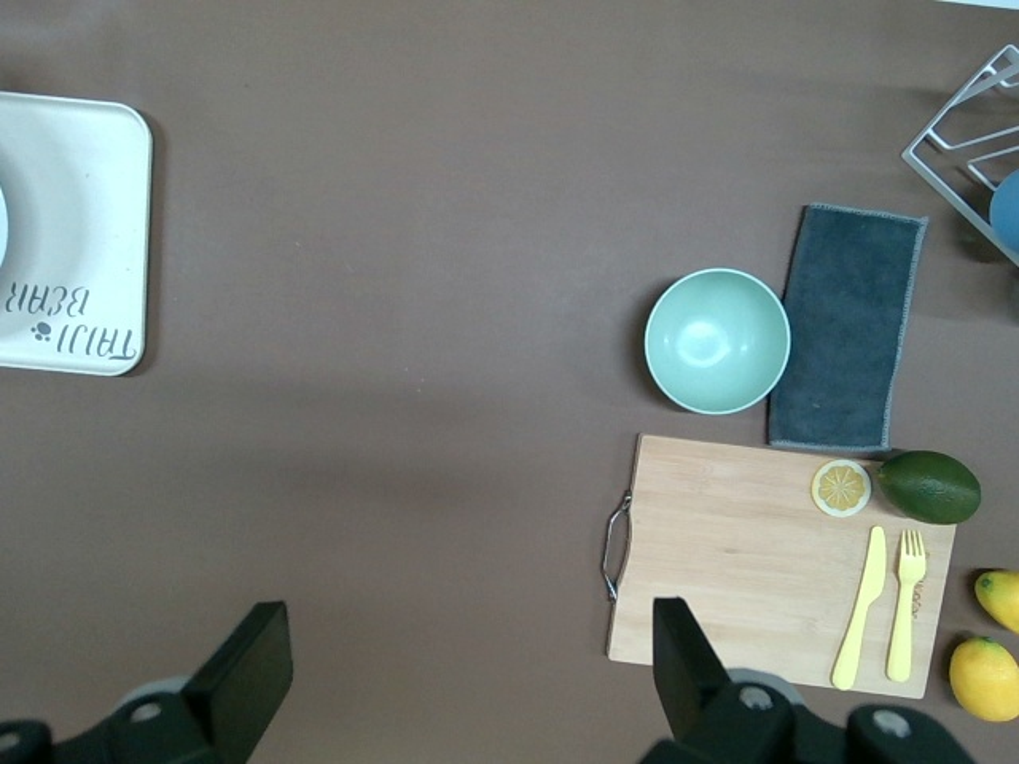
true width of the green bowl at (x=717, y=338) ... 13.1 centimeters
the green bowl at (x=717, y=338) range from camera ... 60.1 centimeters
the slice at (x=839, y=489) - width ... 5.7 centimeters
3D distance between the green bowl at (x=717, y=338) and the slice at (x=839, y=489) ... 19.7 centimeters
